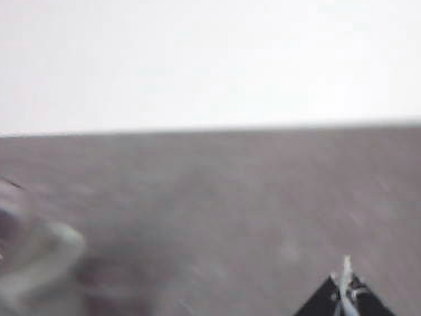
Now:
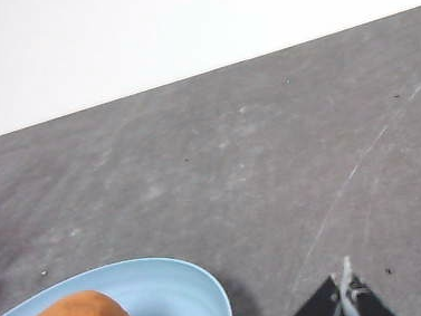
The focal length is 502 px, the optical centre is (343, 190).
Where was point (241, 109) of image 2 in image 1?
[386, 181]
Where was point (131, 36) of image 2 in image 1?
[301, 76]
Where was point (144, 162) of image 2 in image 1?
[290, 212]
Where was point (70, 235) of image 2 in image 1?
[219, 273]
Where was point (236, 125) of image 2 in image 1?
[378, 199]
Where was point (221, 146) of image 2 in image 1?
[362, 220]
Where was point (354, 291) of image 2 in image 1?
on the gripper
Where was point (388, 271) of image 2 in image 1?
out of view
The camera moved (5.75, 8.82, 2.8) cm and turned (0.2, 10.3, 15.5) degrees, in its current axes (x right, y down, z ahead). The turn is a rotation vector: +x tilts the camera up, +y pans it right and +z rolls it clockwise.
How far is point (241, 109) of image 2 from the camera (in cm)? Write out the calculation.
Same point in image 1: (386, 181)
Lens distortion: small
Without the rotation = (386, 181) rotated by (-0.2, -10.3, -15.5) degrees = (293, 184)
Disparity in y = 184 − 109 = 75 px
Pixels from centre = 184 − 190 = -6 px
Depth = (focal length × move down − pixels from centre × move ahead) / disparity = (502 × 8.82 − (-6) × 2.8) / 75 = (4427.64 − (-16.8)) / 75 = 4444.44 / 75 = 59.3 cm
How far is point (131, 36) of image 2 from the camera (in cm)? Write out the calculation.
Same point in image 1: (301, 76)
Lens distortion: small
Without the rotation = (301, 76) rotated by (-0.2, -10.3, -15.5) degrees = (179, 102)
Disparity in y = 102 − 36 = 66 px
Pixels from centre = 102 − 190 = -88 px
Depth = (focal length × move down − pixels from centre × move ahead) / disparity = (502 × 8.82 − (-88) × 2.8) / 66 = (4427.64 − (-246.4)) / 66 = 4674.04 / 66 = 70.8 cm
